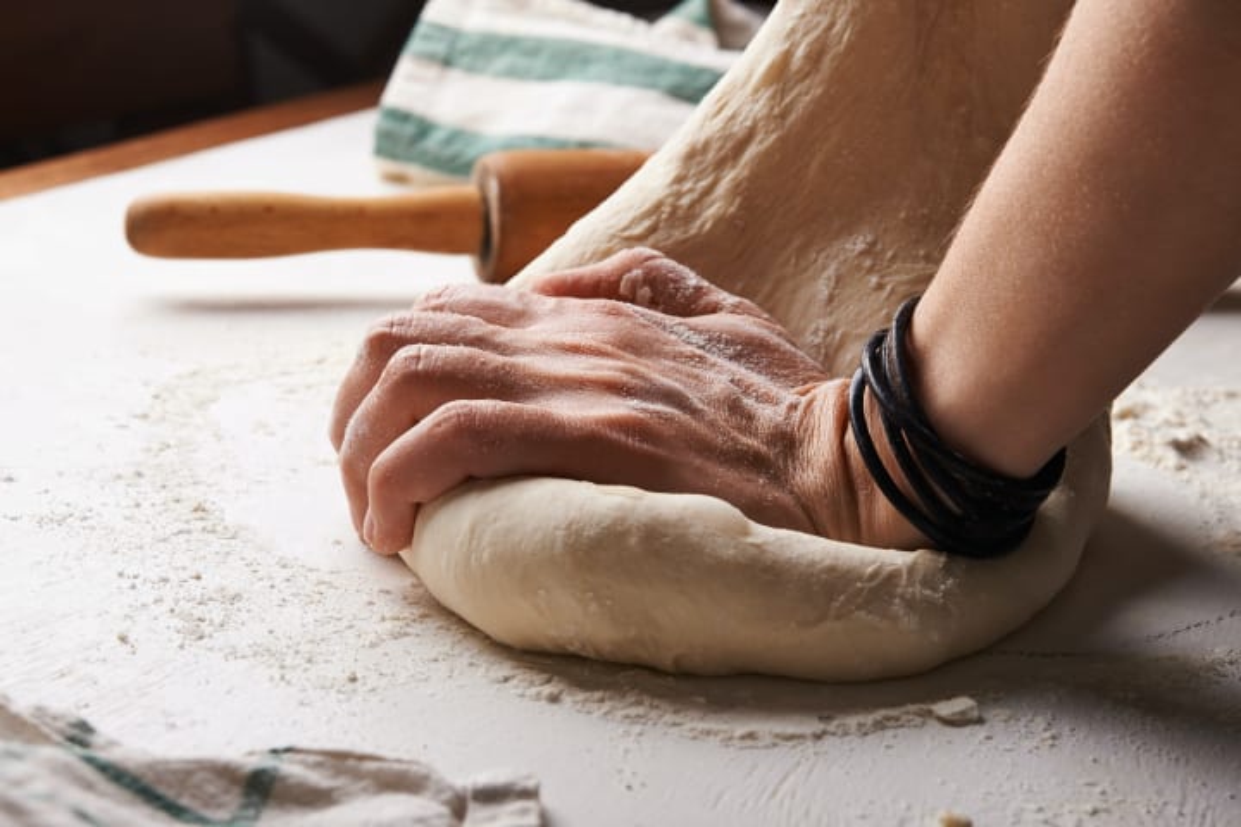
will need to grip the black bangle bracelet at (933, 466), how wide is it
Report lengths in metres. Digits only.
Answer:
0.067
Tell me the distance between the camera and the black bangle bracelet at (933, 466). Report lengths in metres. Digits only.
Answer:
0.582
